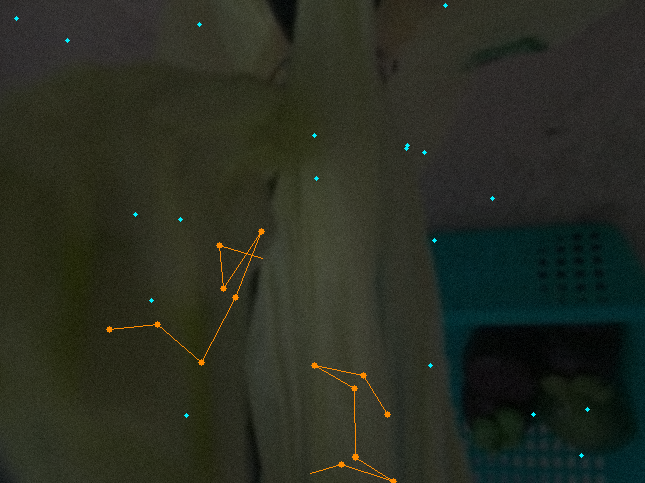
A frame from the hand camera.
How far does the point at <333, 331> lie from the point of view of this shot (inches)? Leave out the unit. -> 3.1
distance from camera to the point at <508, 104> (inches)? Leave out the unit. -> 16.5
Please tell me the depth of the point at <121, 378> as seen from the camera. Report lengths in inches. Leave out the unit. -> 2.6
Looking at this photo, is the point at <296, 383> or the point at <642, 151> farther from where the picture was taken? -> point at <642, 151>
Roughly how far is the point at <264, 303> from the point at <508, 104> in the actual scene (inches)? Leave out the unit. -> 14.5
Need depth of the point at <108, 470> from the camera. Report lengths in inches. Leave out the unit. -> 2.5
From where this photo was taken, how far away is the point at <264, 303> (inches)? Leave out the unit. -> 3.2
